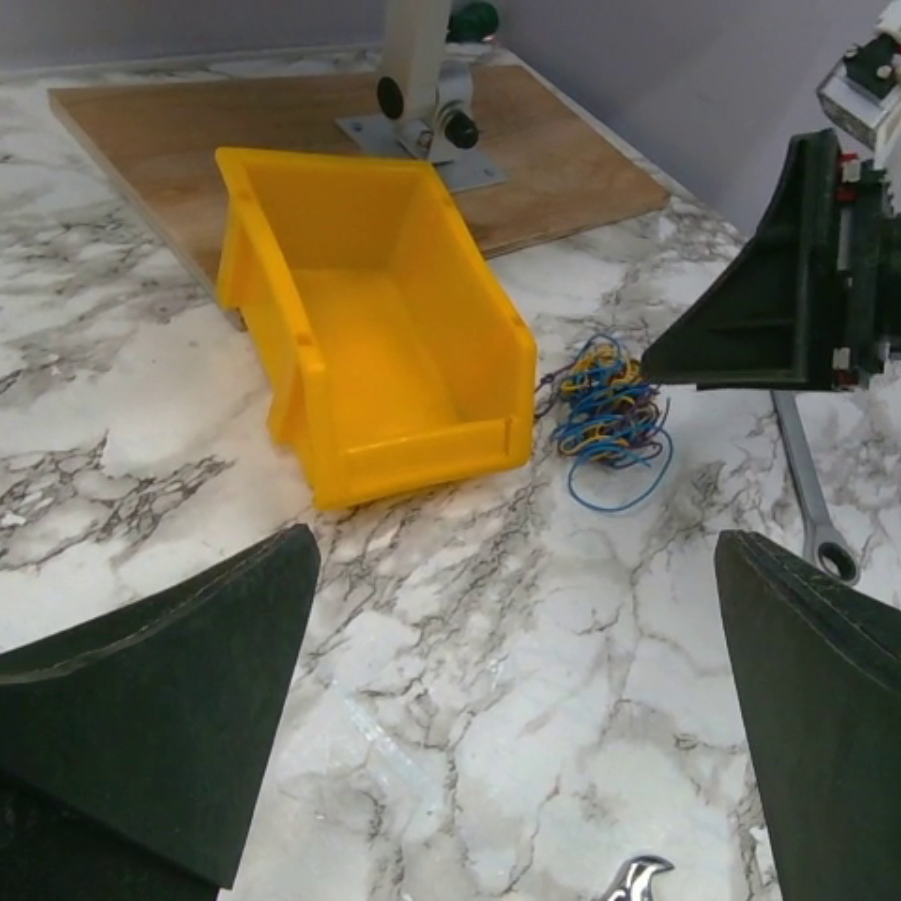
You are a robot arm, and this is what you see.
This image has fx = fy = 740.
Input: In a horizontally flipped print of this photo, which half, left or right, should you tell a friend to check for the wrench seen at column 828, row 552?
Output: left
Input: Seen from the wrist camera, should the robot steer its gripper right or left to approach the wrench seen at column 828, row 552?
Output: right
